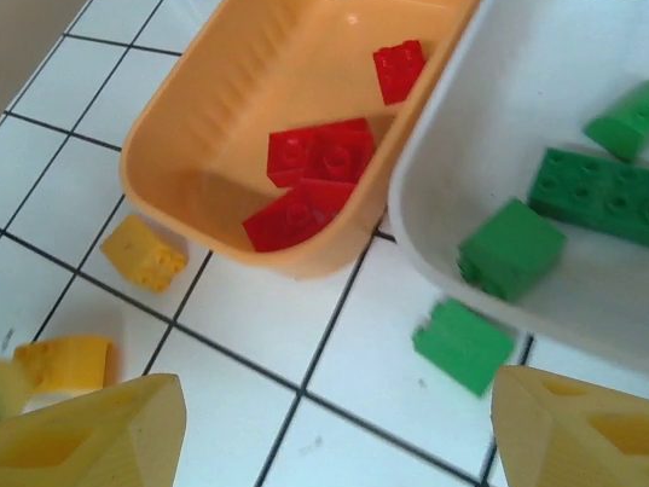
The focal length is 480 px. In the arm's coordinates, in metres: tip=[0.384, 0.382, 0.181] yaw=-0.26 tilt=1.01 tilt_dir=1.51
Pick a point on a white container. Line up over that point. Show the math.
White container: pixel (592, 10)
Going straight down, the gripper lands at: (439, 450)
Offset right in the picture ≈ 0.130 m
Offset up in the picture ≈ 0.244 m
Picture right, in the arm's axes = (cos(yaw), sin(yaw)) = (cos(-0.26), sin(-0.26)) = (0.966, -0.257)
Picture up, in the arm's axes = (-sin(yaw), cos(yaw)) = (0.257, 0.966)
Move = offset right * picture right + offset up * picture up = 0.130 * (0.966, -0.257) + 0.244 * (0.257, 0.966) = (0.188, 0.202) m
New position = tip + move = (0.384, 0.382) + (0.188, 0.202) = (0.572, 0.584) m
Length of the move = sqrt(0.188^2 + 0.202^2) = 0.276 m
Lined up already (within 0.02 m)? 0.276 >= 0.02, so no
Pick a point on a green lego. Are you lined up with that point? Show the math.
Green lego: pixel (645, 111)
Going straight down, the gripper lands at: (439, 450)
Offset right in the picture ≈ 0.124 m
Offset up in the picture ≈ 0.142 m
Picture right, in the arm's axes = (cos(yaw), sin(yaw)) = (cos(-0.26), sin(-0.26)) = (0.966, -0.257)
Picture up, in the arm's axes = (-sin(yaw), cos(yaw)) = (0.257, 0.966)
Move = offset right * picture right + offset up * picture up = 0.124 * (0.966, -0.257) + 0.142 * (0.257, 0.966) = (0.156, 0.105) m
New position = tip + move = (0.384, 0.382) + (0.156, 0.105) = (0.540, 0.487) m
Length of the move = sqrt(0.156^2 + 0.105^2) = 0.188 m
Lined up (within 0.02 m)? 0.188 >= 0.02, so no
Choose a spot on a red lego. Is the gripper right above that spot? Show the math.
Red lego: pixel (399, 63)
Going straight down, the gripper lands at: (439, 450)
Offset right in the picture ≈ 0.007 m (measured parallel to the ground, though from here the point appears left of the landing spot)
Offset up in the picture ≈ 0.222 m
Picture right, in the arm's axes = (cos(yaw), sin(yaw)) = (cos(-0.26), sin(-0.26)) = (0.966, -0.257)
Picture up, in the arm's axes = (-sin(yaw), cos(yaw)) = (0.257, 0.966)
Move = offset right * picture right + offset up * picture up = 0.007 * (0.966, -0.257) + 0.222 * (0.257, 0.966) = (0.064, 0.213) m
New position = tip + move = (0.384, 0.382) + (0.064, 0.213) = (0.448, 0.595) m
Length of the move = sqrt(0.064^2 + 0.213^2) = 0.222 m
Lined up (within 0.02 m)? 0.222 >= 0.02, so no
